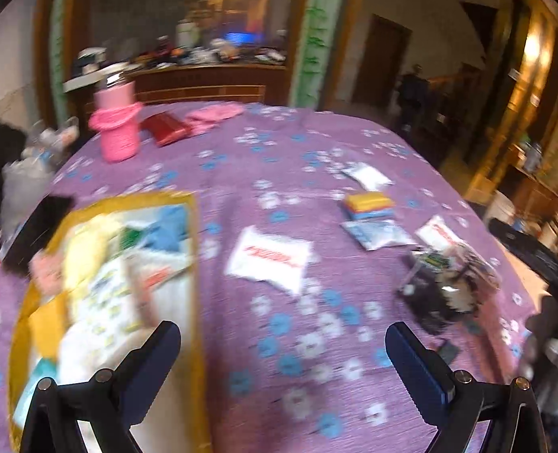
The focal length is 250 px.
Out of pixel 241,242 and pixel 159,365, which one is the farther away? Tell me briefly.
Pixel 241,242 is more distant.

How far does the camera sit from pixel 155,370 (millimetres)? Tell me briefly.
Somewhere near 73mm.

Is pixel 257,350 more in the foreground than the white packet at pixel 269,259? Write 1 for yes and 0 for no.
1

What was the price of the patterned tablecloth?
Cannot be determined from the photo.

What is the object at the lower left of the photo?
It is an open yellow-rimmed container filled with assorted items.

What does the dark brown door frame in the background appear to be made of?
It appears to be wood.

